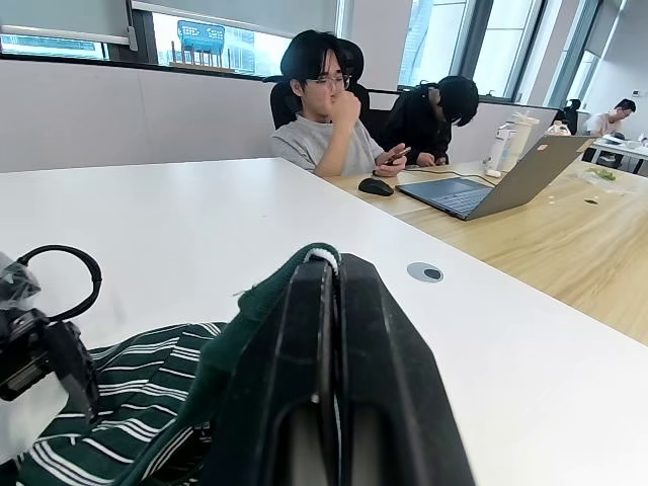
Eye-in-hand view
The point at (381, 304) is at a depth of 6.9 cm.
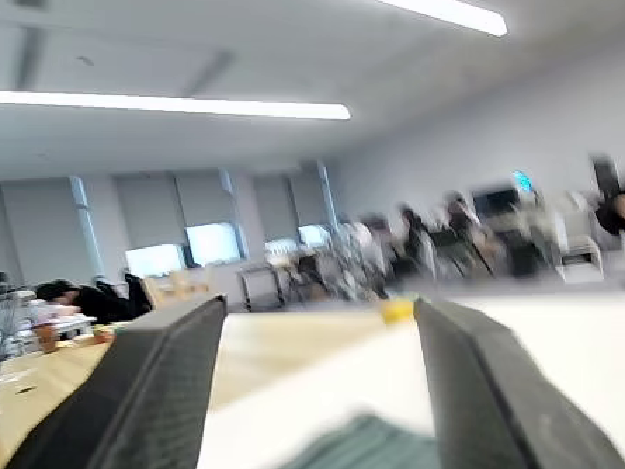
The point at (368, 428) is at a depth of 38.2 cm.
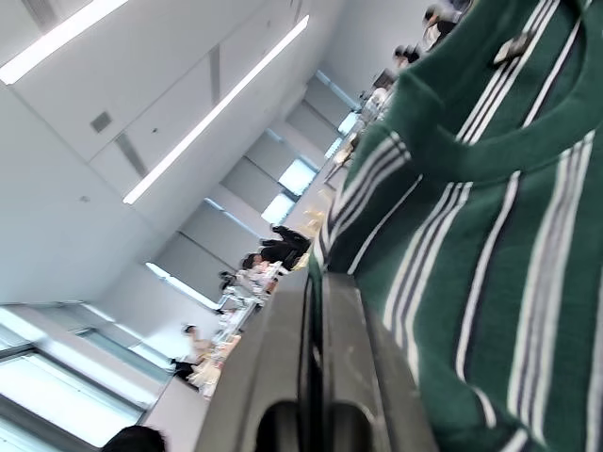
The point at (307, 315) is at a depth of 6.9 cm.
